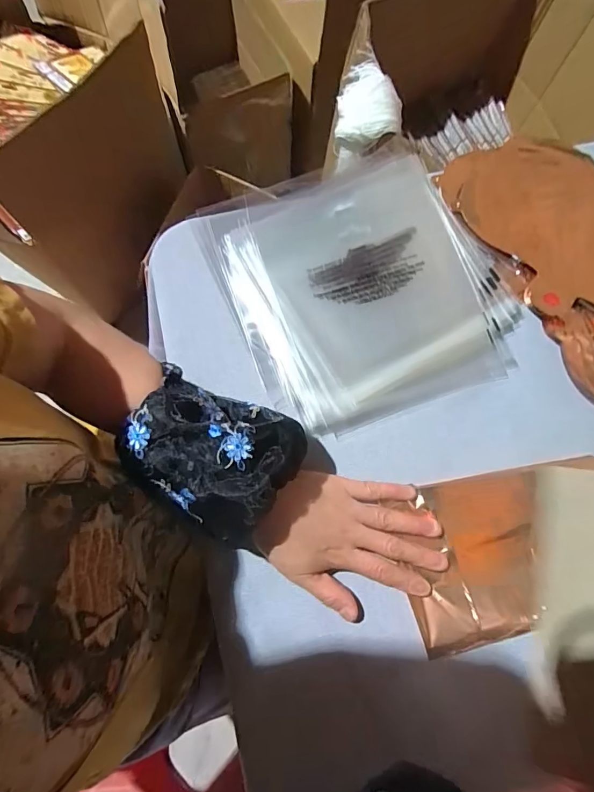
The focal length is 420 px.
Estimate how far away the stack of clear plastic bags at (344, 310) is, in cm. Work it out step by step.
Opposite edges: (247, 346), (487, 257)
Physical span ≈ 25.9 cm
Span in the image = √((487 - 247)² + (346 - 257)²) = 256 px
Depth = focal length × physical span / span in the image = 420 × 25.9 / 256 = 42.5 cm
